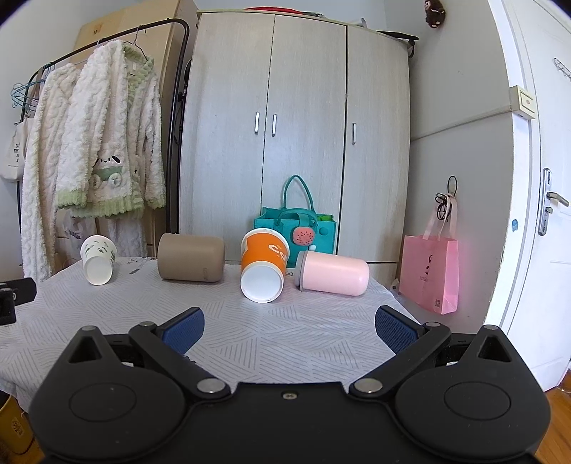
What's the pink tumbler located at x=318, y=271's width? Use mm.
60mm

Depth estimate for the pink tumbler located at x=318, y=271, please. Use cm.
40.8cm

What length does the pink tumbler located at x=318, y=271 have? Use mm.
116mm

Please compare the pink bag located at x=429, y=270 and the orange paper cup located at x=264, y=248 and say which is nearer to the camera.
the orange paper cup

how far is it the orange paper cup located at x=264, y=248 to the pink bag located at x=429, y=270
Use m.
0.767m

